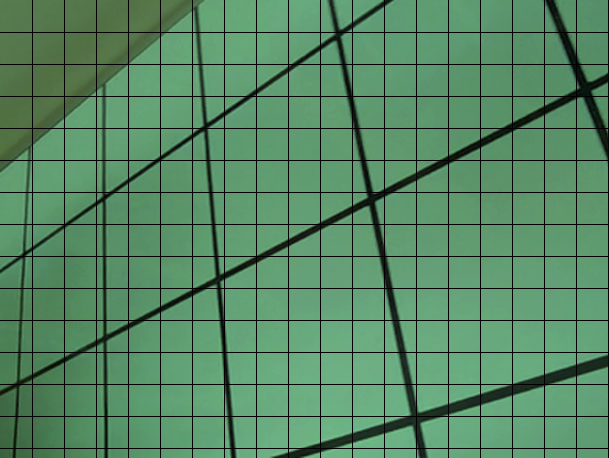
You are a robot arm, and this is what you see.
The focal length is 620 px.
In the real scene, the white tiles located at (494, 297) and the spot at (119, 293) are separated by 245 millimeters, point to point.
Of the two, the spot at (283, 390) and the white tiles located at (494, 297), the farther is the spot at (283, 390).
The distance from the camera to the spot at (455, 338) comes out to 231 millimeters.
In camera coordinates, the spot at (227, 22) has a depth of 397 millimeters.
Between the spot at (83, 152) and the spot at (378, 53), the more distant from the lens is the spot at (83, 152).
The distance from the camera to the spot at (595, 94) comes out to 226 millimeters.
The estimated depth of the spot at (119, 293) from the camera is 387 millimeters.
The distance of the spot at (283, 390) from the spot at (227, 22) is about 234 millimeters.
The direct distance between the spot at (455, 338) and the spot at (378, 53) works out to 148 millimeters.
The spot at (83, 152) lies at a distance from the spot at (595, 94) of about 361 millimeters.
